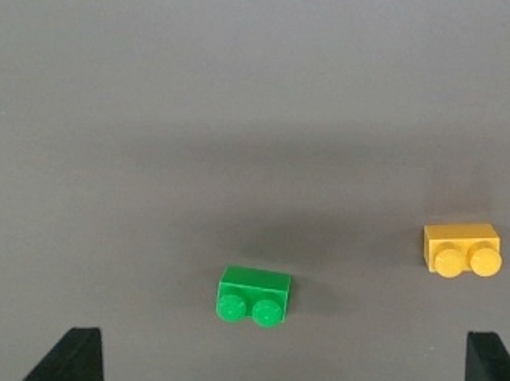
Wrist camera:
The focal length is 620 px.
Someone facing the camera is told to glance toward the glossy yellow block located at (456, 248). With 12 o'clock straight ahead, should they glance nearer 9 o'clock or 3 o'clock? 9 o'clock
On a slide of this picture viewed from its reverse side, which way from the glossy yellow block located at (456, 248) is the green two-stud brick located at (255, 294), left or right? right
